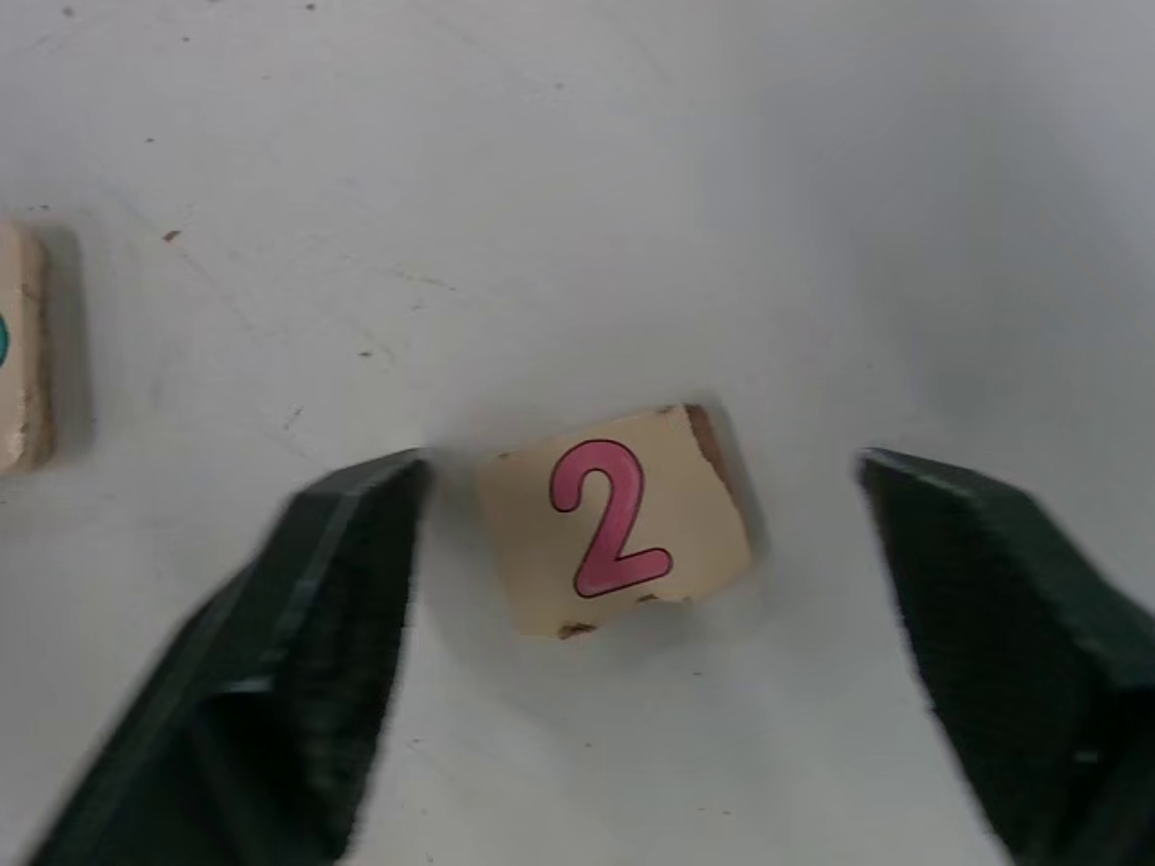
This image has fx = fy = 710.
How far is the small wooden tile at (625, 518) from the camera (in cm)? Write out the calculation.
Physical size ~ 3.5 cm
Edges: (496, 557), (730, 487)
Size in the image = sqrt((730 - 496)**2 + (557 - 487)**2) = 244 px
Depth = focal length * physical size / size in the image = 710 * 3.5 / 244 = 10.2 cm
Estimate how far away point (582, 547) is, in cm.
10.1
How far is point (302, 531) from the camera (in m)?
0.072
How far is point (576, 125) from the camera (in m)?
0.106
